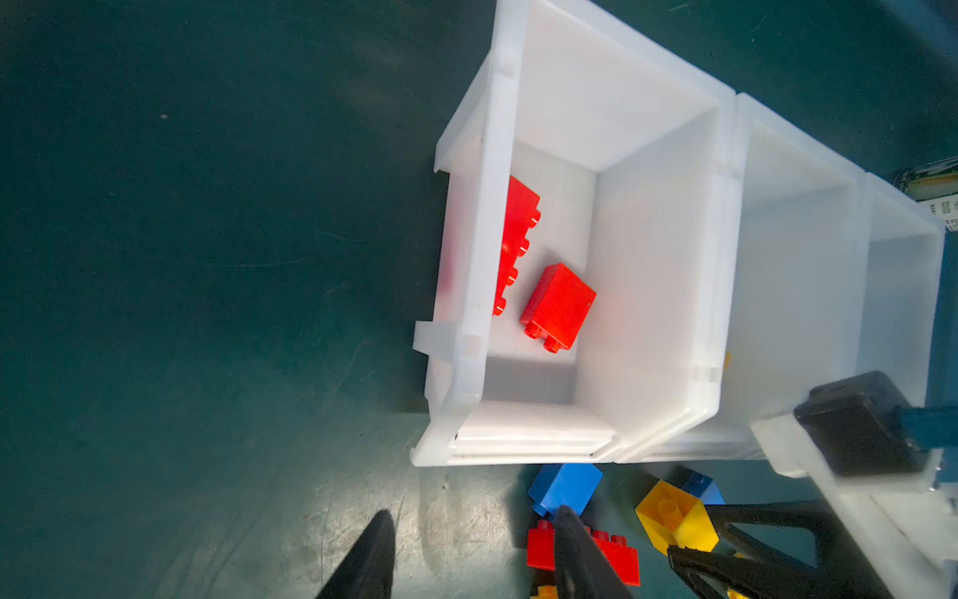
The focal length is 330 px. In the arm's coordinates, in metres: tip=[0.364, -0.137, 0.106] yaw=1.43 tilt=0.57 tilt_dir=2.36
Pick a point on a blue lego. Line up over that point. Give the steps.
Blue lego: at (564, 485)
Spot straight below the gripper: (423, 451)
Gap right in the image ≈ 0.094 m
Gap up in the image ≈ -0.041 m
Image right, in the arm's axes = (cos(yaw), sin(yaw)) = (cos(1.43), sin(1.43)) = (0.140, 0.990)
Image up, in the arm's axes = (-sin(yaw), cos(yaw)) = (-0.990, 0.140)
Move = gap right * image right + gap up * image up = 0.094 * (0.140, 0.990) + (-0.041) * (-0.990, 0.140) = (0.054, 0.087) m
Goal = tip + move = (0.364, -0.137) + (0.054, 0.087) = (0.418, -0.050) m
Distance to move = sqrt(0.054^2 + 0.087^2) = 0.102 m
Lined up before the move (within 0.02 m)? 0.102 >= 0.02, so no
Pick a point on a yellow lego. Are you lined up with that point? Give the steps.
Yellow lego: at (670, 512)
Spot straight below the gripper: (423, 451)
Gap right in the image ≈ 0.181 m
Gap up in the image ≈ -0.071 m
Image right, in the arm's axes = (cos(yaw), sin(yaw)) = (cos(1.43), sin(1.43)) = (0.140, 0.990)
Image up, in the arm's axes = (-sin(yaw), cos(yaw)) = (-0.990, 0.140)
Move = gap right * image right + gap up * image up = 0.181 * (0.140, 0.990) + (-0.071) * (-0.990, 0.140) = (0.096, 0.169) m
Goal = tip + move = (0.364, -0.137) + (0.096, 0.169) = (0.460, 0.032) m
Distance to move = sqrt(0.096^2 + 0.169^2) = 0.194 m
Lined up (within 0.02 m)? 0.194 >= 0.02, so no
